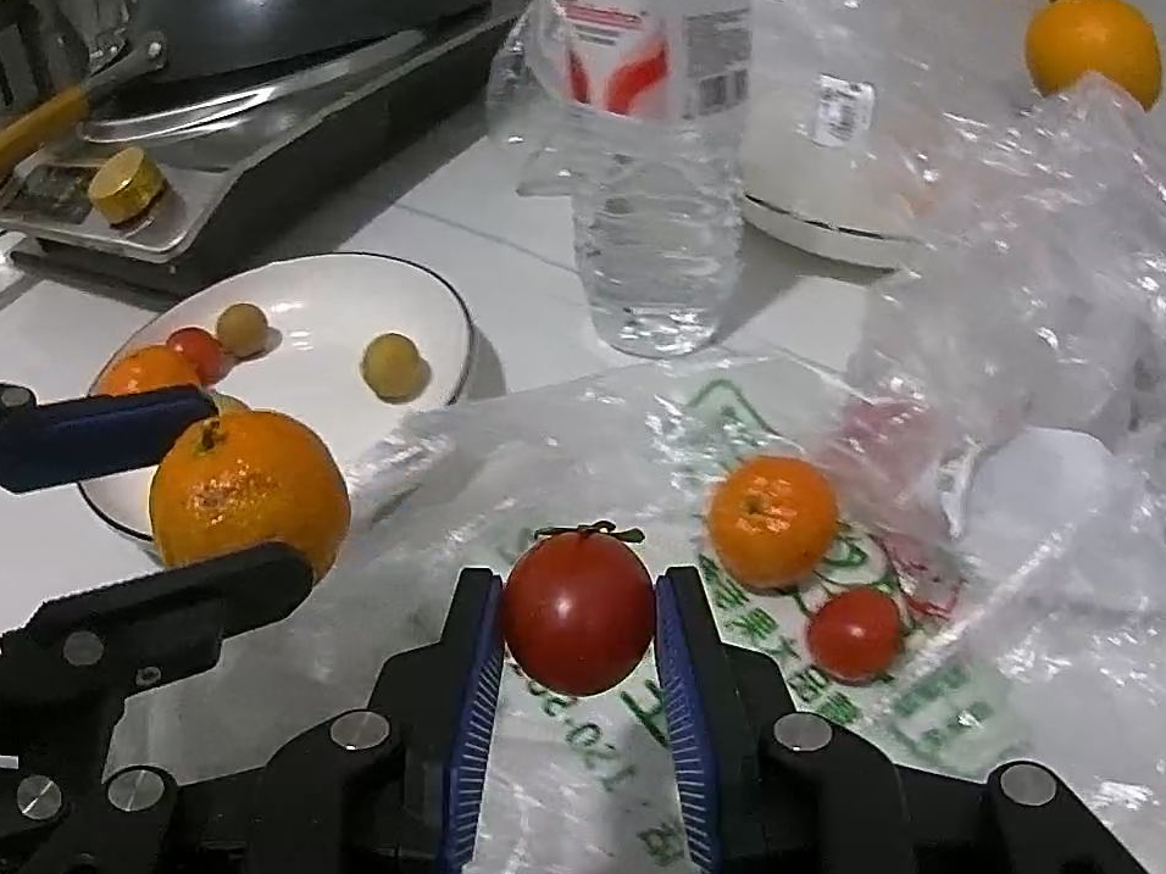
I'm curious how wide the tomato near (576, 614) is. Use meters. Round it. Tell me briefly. The tomato near (576, 614) measures 0.03 m across.
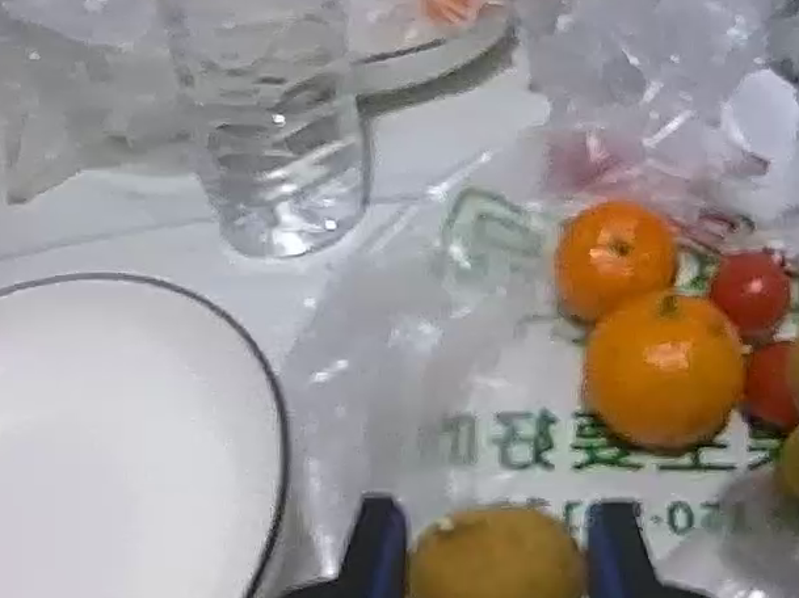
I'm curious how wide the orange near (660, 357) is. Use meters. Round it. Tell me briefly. The orange near (660, 357) measures 0.04 m across.
